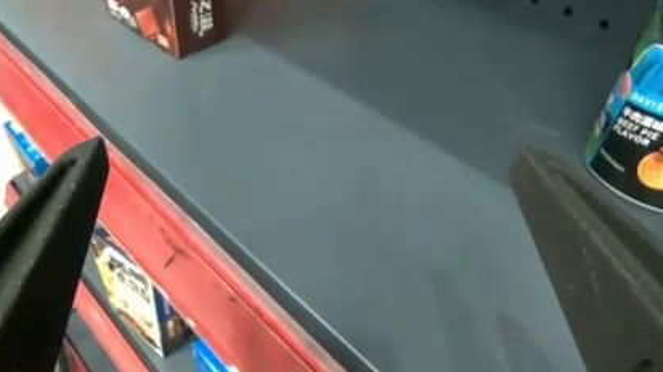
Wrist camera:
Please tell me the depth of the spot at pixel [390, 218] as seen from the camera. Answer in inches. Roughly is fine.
11in
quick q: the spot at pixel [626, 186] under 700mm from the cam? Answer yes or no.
yes
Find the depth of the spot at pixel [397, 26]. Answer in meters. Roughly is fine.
0.40m
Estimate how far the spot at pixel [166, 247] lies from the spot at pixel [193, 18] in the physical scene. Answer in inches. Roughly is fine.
6in
